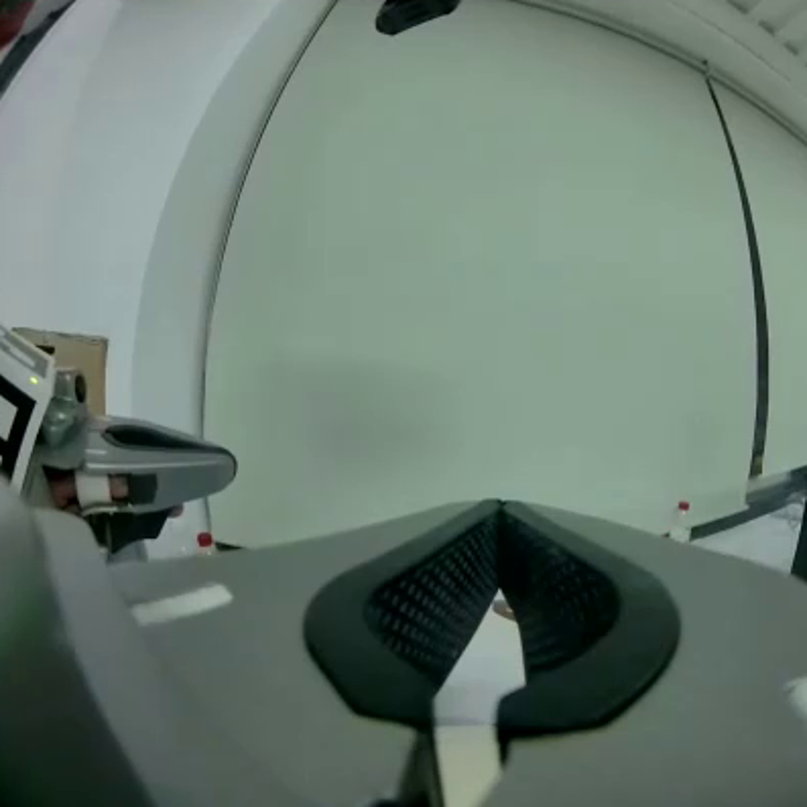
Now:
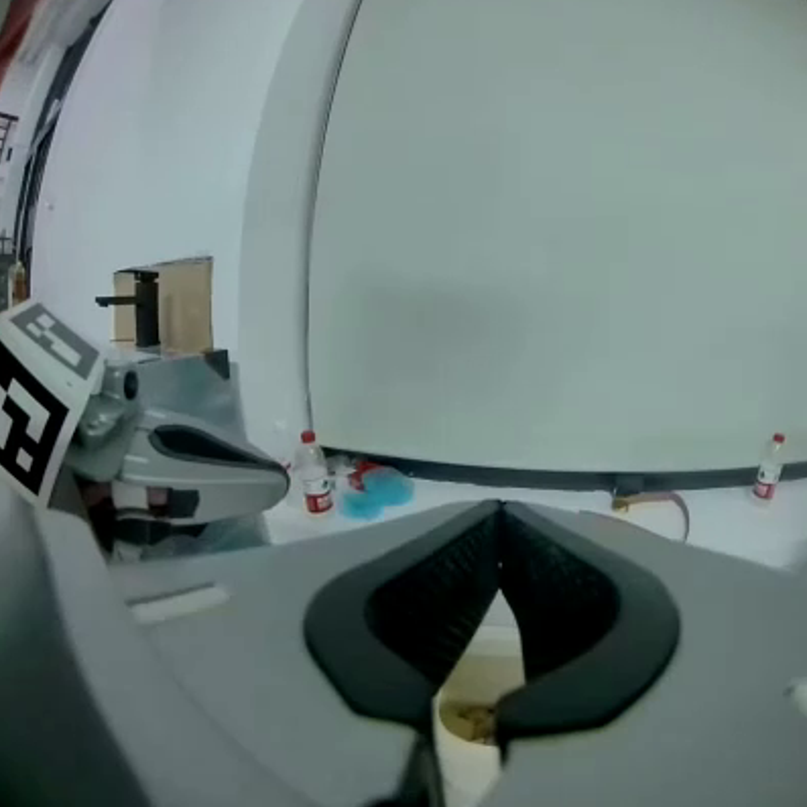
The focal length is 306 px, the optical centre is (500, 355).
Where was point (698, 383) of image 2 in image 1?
[595, 470]
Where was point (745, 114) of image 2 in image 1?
[632, 216]
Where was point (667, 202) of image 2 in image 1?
[557, 306]
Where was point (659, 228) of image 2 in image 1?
[549, 331]
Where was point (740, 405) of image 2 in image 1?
[639, 484]
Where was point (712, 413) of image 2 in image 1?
[612, 496]
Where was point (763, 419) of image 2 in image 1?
[665, 485]
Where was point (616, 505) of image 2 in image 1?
hidden
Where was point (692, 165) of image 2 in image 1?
[580, 269]
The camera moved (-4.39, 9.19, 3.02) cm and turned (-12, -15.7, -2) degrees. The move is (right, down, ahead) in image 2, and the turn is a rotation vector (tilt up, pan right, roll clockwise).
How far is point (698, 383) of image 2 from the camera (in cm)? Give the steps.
Match in image 1: (595, 470)
Lens distortion: too large to triangulate
Depth: about 69.4 cm
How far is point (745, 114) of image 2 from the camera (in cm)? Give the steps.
Match in image 1: (632, 216)
Lens distortion: too large to triangulate
Depth: about 56.2 cm
